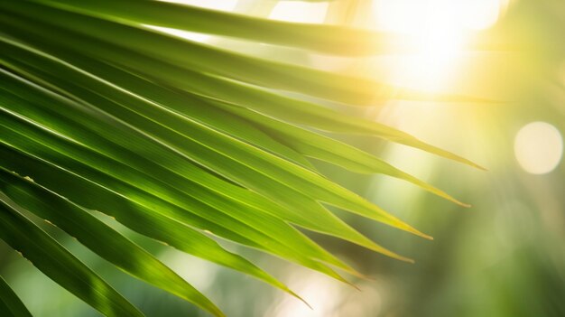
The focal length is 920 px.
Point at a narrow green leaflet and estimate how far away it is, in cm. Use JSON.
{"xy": [331, 150], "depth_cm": 72.4}
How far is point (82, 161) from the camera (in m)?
0.740
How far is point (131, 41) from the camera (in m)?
0.705
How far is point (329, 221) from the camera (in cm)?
73.8
